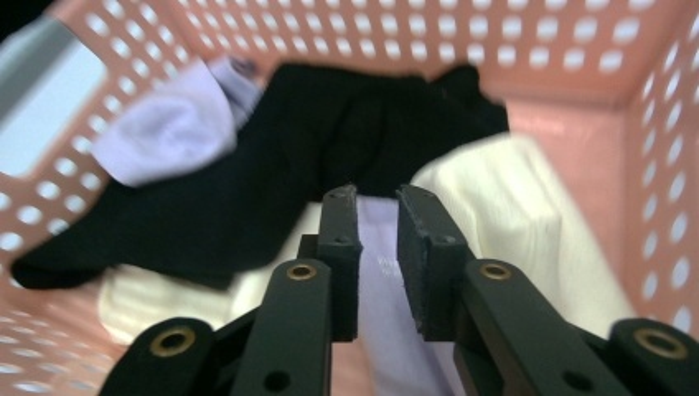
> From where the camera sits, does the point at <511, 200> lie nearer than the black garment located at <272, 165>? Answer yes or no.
yes
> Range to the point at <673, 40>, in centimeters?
approximately 14.0 centimeters
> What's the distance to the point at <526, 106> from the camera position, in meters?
approximately 0.187 meters
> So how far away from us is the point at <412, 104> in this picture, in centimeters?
approximately 18.7 centimeters
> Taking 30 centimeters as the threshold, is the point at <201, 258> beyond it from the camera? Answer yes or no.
no
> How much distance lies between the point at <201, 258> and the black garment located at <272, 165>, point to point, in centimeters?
approximately 5.7 centimeters
